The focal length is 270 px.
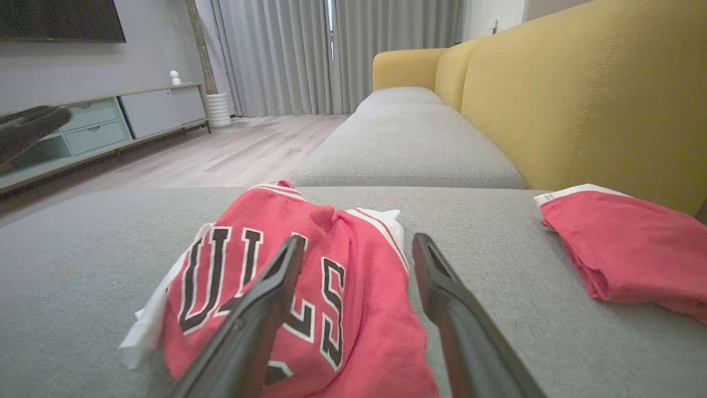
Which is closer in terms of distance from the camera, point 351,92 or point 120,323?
point 120,323

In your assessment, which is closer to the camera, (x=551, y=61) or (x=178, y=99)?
(x=551, y=61)

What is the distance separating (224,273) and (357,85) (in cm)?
369.3

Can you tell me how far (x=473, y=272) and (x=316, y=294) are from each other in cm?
16.0

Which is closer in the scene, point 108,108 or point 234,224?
point 234,224

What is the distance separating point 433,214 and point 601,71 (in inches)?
16.30

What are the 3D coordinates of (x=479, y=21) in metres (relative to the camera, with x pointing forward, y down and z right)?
(2.262, -1.695, 1.066)

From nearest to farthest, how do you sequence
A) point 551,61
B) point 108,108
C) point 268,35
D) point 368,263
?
1. point 368,263
2. point 551,61
3. point 108,108
4. point 268,35

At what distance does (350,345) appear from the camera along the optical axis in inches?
6.90

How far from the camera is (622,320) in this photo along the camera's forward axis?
8.02 inches

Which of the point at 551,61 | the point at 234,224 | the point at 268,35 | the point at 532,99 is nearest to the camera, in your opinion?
the point at 234,224

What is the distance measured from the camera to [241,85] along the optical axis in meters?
3.604

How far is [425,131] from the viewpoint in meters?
0.832

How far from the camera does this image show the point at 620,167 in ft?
1.600

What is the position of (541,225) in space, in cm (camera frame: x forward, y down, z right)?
(32.7, 0.5, 22.8)

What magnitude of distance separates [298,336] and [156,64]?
11.239ft

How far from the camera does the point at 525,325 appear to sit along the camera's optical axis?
205mm

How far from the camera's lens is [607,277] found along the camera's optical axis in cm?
20.7

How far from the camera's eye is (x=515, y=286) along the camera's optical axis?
239 mm

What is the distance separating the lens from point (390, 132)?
0.830 metres

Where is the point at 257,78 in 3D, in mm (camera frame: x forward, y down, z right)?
(3543, -1866, -1267)

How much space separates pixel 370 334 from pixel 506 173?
0.578 metres

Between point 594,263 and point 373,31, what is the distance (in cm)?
364.9
